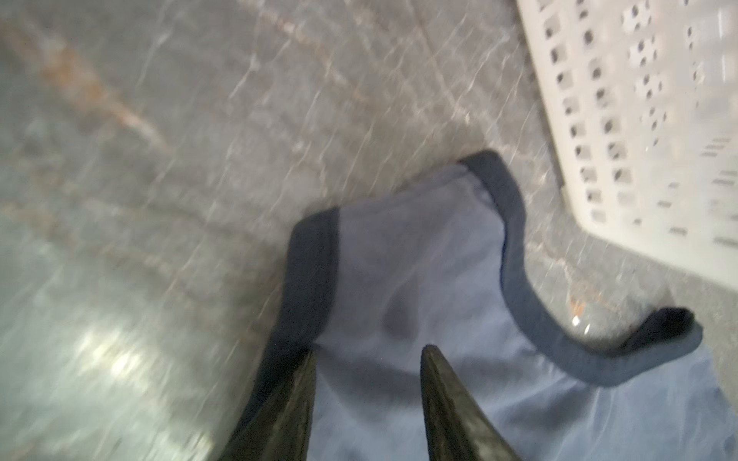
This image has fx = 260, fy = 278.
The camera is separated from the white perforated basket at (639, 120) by 10.0 cm.
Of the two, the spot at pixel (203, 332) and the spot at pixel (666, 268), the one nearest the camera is the spot at pixel (203, 332).
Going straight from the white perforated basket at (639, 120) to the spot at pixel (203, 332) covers 17.4 cm.
